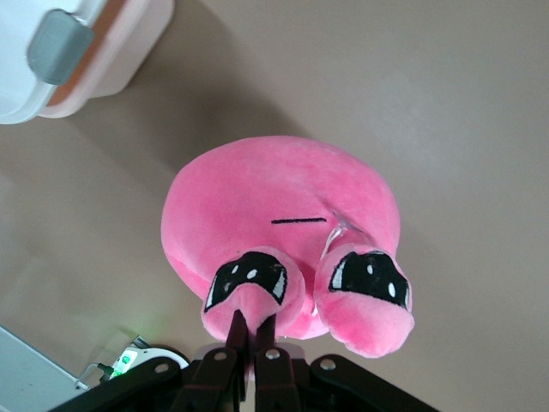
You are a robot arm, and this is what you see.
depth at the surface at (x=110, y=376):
27.0 inches
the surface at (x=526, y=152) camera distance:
18.6 inches
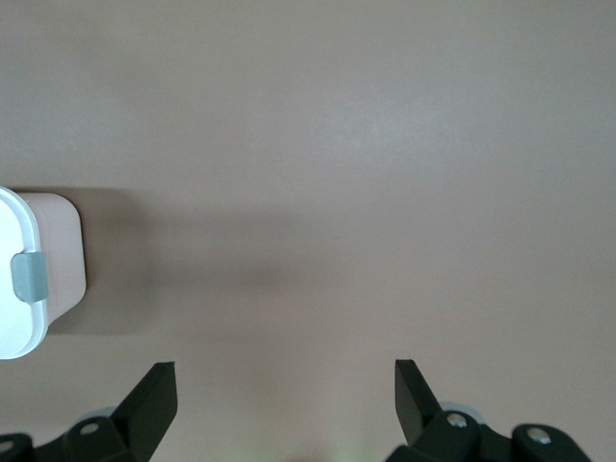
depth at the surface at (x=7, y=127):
23.4 inches
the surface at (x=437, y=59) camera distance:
21.8 inches
